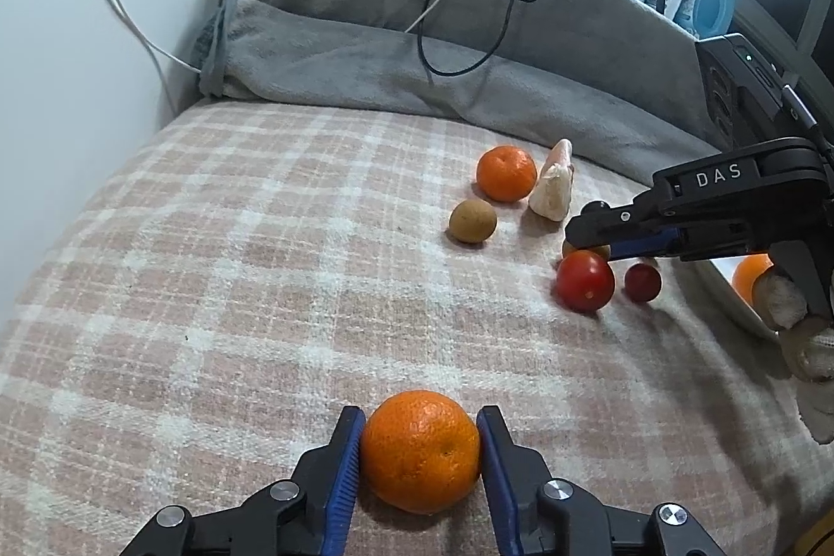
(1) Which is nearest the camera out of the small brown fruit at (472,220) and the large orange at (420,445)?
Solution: the large orange
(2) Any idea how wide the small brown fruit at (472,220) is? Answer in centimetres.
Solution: 2.6 cm
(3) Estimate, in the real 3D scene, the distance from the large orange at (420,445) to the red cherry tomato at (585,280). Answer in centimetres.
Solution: 12.7 cm
